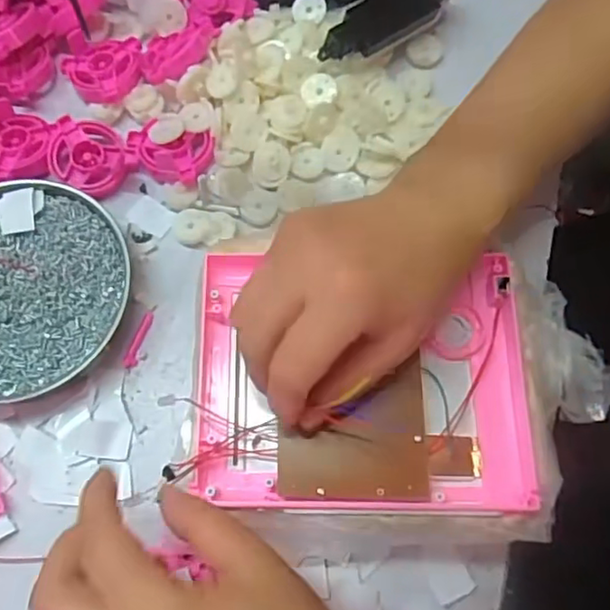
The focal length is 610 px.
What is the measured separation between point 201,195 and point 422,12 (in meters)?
0.18

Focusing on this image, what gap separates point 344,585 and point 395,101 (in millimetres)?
294

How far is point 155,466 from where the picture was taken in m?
0.33

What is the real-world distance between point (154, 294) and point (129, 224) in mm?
50

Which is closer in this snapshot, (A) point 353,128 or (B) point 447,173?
(B) point 447,173

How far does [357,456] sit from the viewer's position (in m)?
0.30

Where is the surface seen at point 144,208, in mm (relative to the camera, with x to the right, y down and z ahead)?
(-103, -62, 385)

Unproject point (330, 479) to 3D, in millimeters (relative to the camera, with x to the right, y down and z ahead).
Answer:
(12, 85, 298)

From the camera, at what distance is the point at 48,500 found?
0.32m

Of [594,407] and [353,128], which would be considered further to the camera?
[353,128]

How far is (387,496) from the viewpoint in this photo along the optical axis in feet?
0.96

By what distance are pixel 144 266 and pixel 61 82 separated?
0.15m

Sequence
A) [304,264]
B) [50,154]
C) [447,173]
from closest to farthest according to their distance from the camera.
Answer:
1. [304,264]
2. [447,173]
3. [50,154]

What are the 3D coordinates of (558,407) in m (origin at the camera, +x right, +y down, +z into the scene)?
(0.129, 0.053, 0.323)

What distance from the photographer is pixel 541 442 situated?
31.0 centimetres

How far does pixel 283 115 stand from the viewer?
15.49 inches

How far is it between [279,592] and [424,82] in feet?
1.08

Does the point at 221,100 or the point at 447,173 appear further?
the point at 221,100

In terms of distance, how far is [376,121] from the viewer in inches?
15.78

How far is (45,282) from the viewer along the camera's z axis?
35.4cm

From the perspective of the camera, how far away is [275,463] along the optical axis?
0.31 meters

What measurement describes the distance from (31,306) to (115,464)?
10.7cm

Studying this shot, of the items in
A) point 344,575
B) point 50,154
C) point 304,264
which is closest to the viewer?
point 304,264
